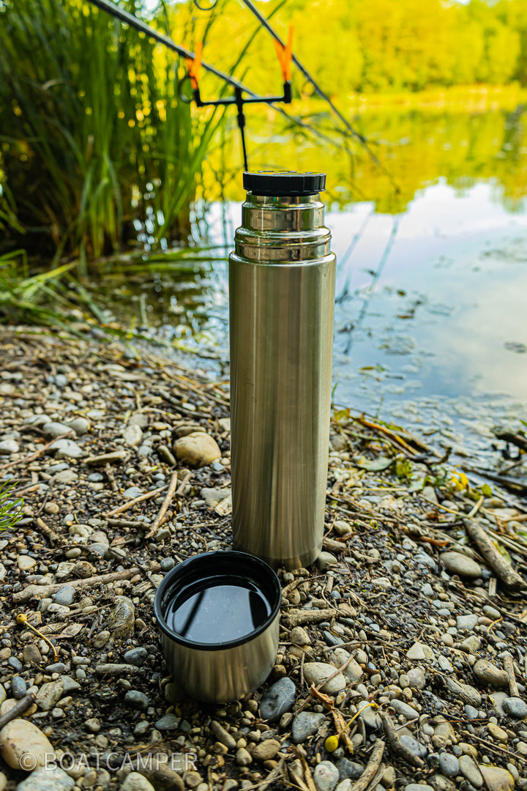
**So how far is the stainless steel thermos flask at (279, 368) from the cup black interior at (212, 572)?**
15.6 cm.

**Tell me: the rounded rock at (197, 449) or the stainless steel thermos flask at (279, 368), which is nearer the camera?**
The stainless steel thermos flask.

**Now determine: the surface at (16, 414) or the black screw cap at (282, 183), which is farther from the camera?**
The surface at (16, 414).

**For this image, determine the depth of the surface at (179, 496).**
70.3 cm.

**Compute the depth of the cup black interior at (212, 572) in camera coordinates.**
57.3 cm.

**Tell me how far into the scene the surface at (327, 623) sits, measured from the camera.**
57.9 cm.

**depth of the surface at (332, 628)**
57.4 cm.

